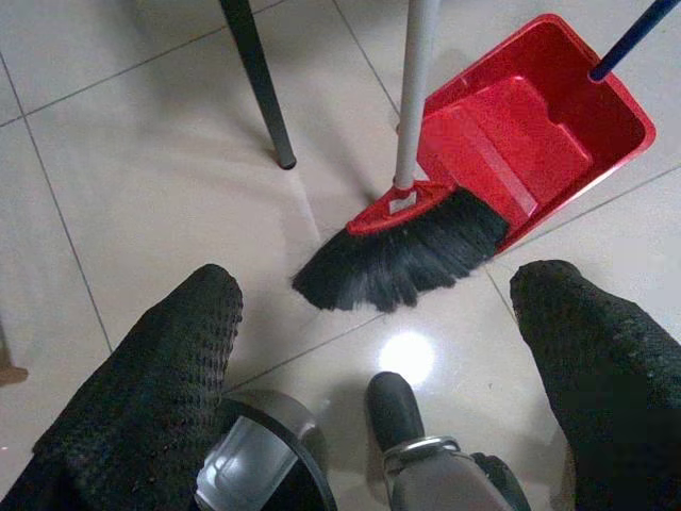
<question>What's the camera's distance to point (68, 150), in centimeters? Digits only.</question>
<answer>71.9</answer>
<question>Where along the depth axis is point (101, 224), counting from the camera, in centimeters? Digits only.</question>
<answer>69.4</answer>
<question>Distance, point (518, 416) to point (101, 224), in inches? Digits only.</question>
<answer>27.7</answer>
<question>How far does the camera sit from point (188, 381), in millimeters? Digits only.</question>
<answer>72</answer>
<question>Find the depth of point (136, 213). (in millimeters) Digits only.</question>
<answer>694</answer>
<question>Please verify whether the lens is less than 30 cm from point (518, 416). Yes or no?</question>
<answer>No</answer>
